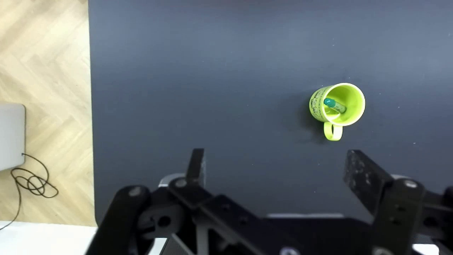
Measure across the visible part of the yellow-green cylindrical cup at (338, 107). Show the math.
Actual span ≈ 10.2 cm
Opposite edges: (319, 120), (362, 93)
Apparent span = sqrt((362 - 319)^2 + (120 - 93)^2) = 51 px
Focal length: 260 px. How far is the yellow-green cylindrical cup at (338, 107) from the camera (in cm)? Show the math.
Distance = focal length * actual span / apparent span = 260 * 10.2 / 51 = 52.0 cm
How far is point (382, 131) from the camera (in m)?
0.626
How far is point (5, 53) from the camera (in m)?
1.369
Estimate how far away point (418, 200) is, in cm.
10.2
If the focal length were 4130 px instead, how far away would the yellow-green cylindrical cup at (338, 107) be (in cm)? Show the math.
Distance = focal length * actual span / apparent span = 4130 * 10.2 / 51 = 826.0 cm
